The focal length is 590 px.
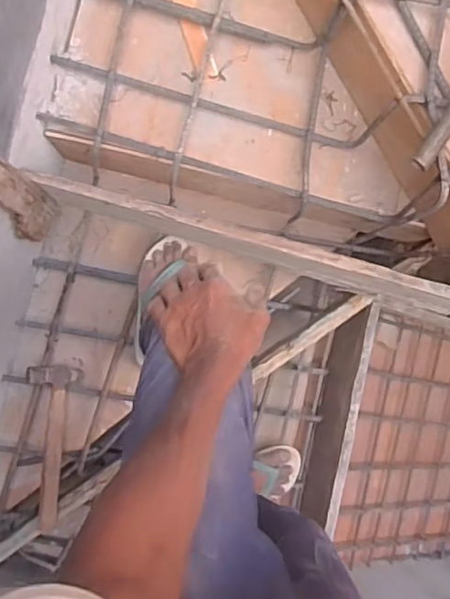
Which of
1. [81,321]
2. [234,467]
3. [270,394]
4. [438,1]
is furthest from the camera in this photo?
[270,394]

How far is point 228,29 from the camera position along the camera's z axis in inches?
38.62

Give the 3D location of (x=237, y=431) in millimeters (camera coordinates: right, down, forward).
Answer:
(13, 136, 612)

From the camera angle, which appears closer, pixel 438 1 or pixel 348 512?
pixel 438 1

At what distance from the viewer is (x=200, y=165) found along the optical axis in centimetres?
101.8

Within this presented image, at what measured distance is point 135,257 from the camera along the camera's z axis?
1169 millimetres

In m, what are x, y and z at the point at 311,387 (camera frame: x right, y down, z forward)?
(0.208, 0.209, 1.424)

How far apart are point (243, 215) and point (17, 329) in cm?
49.6

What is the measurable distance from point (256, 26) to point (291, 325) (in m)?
0.646

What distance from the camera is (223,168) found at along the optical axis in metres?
1.019

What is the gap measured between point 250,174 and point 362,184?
195 millimetres

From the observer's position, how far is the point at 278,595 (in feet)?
1.933

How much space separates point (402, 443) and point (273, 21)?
126.5 cm

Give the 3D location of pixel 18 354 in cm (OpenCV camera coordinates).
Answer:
(-40.7, 10.8, 117.1)

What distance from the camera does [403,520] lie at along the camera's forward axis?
1818mm

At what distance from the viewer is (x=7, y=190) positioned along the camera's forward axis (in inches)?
32.36

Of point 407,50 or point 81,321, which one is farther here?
point 81,321

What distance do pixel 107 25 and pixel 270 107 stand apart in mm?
310

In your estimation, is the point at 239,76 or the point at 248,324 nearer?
the point at 248,324

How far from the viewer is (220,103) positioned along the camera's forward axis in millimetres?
1025

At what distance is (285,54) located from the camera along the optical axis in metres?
1.011

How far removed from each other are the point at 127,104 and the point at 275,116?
0.260m

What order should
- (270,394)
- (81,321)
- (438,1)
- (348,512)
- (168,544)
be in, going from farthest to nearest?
(348,512) → (270,394) → (81,321) → (438,1) → (168,544)
